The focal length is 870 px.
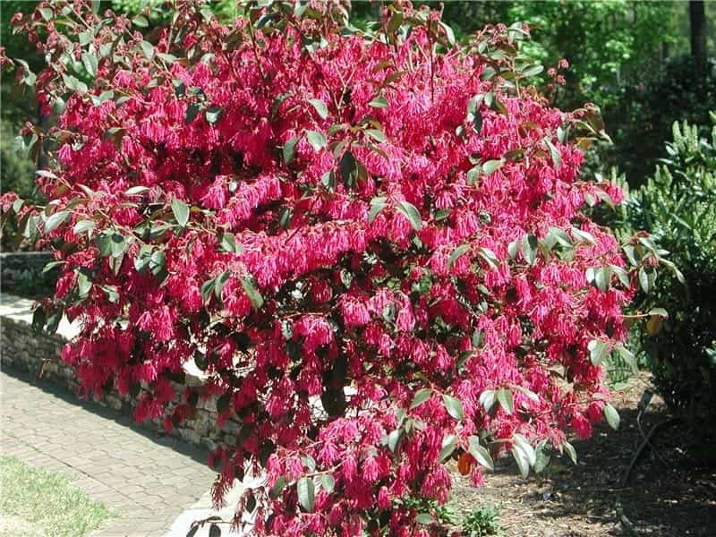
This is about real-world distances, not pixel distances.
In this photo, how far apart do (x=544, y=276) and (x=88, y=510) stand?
354 centimetres

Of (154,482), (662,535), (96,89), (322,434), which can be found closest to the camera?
(322,434)

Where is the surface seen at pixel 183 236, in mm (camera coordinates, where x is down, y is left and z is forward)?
(-116, 635, 3189)

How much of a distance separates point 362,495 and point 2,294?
9.34 m

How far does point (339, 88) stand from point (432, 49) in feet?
1.59

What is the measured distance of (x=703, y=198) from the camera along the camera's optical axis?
18.0 ft

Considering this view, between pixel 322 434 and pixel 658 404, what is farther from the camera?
pixel 658 404

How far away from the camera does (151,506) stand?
557 centimetres

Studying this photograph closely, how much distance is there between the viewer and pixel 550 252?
3391 millimetres

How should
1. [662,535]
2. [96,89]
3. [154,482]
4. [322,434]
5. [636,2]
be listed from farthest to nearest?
[636,2] > [154,482] > [662,535] > [96,89] > [322,434]

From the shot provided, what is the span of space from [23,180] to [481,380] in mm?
19822

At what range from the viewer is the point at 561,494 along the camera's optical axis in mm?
5398

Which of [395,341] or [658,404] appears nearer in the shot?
[395,341]

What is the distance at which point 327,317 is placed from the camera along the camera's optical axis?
3275mm

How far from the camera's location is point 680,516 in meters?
5.00

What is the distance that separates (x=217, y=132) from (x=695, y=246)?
299cm

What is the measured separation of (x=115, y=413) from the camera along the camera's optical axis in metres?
7.63

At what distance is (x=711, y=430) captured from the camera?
17.0ft

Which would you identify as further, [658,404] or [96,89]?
[658,404]

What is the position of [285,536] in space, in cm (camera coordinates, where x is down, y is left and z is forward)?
(100, 27, 327)

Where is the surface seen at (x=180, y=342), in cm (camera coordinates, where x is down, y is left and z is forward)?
(29, 70, 346)

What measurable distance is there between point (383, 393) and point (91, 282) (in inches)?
47.0

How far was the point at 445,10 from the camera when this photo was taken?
13.4m
